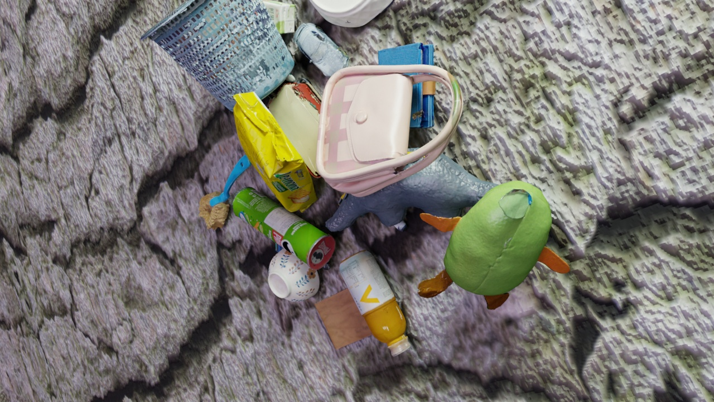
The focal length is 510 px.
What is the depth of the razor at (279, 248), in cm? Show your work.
Opposite edges: (274, 247), (329, 268)
Real size parallel to the image plane ~ 11.7 cm
Size in pixels = sqrt((329 - 274)**2 + (268 - 247)**2) = 59 px
Depth = focal length * real size / size in pixels = 510 * 11.7 / 59 = 101.1 cm
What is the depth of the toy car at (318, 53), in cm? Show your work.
Opposite edges: (298, 27), (340, 69)
Real size parallel to the image plane ~ 10.8 cm
Size in pixels = sqrt((340 - 298)**2 + (69 - 27)**2) = 59 px
Depth = focal length * real size / size in pixels = 510 * 10.8 / 59 = 93.4 cm
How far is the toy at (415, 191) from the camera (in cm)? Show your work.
Opposite edges: (330, 231), (470, 173)
Real size parallel to the image plane ~ 24.3 cm
Size in pixels = sqrt((470 - 330)**2 + (231 - 173)**2) = 152 px
Depth = focal length * real size / size in pixels = 510 * 24.3 / 152 = 81.5 cm
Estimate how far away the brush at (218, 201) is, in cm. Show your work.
Opposite edges: (244, 155), (210, 228)
Real size parallel to the image plane ~ 17.3 cm
Size in pixels = sqrt((244 - 210)**2 + (228 - 155)**2) = 81 px
Depth = focal length * real size / size in pixels = 510 * 17.3 / 81 = 108.9 cm
